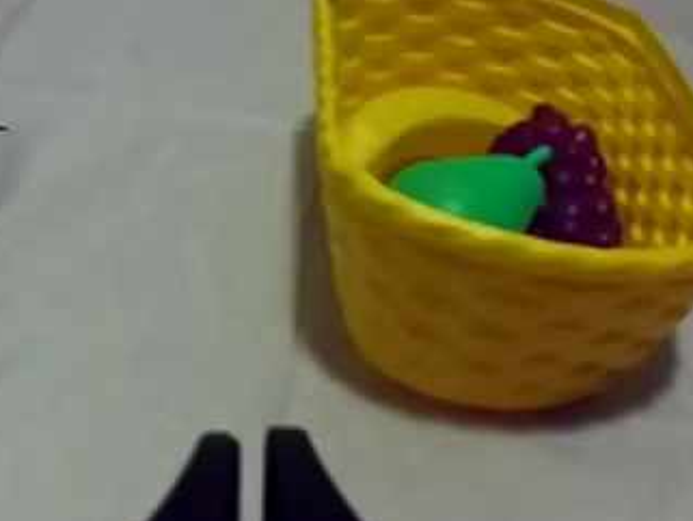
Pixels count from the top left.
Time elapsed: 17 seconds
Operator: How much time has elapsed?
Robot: 17 seconds
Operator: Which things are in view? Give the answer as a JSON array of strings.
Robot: ["yellow basket", "green toy pear", "purple toy grapes", "yellow curved object", "white cloth surface", "black gripper fingers"]
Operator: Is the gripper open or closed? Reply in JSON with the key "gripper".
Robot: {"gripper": "nearly closed, with a small gap between the fingers"}
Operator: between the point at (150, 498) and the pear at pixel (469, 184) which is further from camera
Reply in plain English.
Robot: The pear at pixel (469, 184) is the farther one.
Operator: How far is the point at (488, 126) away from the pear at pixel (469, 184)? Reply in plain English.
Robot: I'd say 9.4 cm.
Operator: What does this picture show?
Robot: A yellow woven-look basket holding a green toy pear, purple toy grapes and a yellow curved item sits on a whitish surface, with dark gripper fingertips at the bottom edge.
